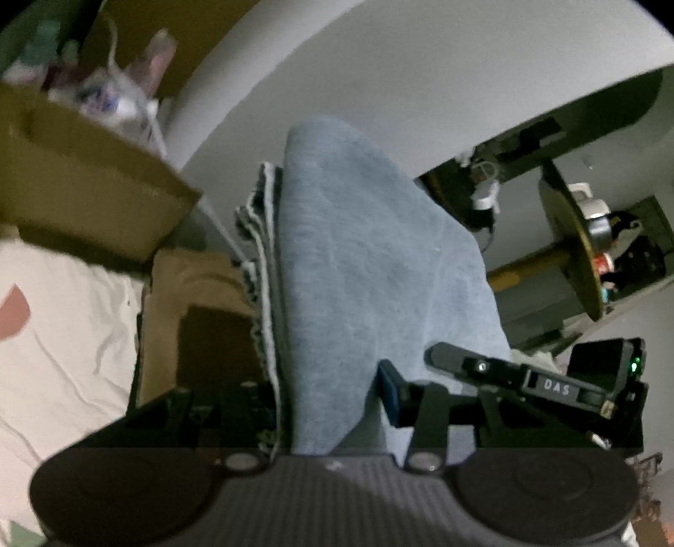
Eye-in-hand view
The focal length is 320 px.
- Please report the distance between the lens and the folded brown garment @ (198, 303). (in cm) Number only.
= 33.0
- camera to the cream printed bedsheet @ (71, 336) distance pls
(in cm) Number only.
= 28.8
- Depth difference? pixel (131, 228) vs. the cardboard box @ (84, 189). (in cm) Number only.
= 7.4
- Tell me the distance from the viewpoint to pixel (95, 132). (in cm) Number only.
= 20.9
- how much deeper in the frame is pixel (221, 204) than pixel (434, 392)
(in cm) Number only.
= 26.6
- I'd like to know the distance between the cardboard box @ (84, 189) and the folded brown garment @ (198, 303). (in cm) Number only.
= 19.1
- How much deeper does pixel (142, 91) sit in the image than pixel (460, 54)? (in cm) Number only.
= 3.4
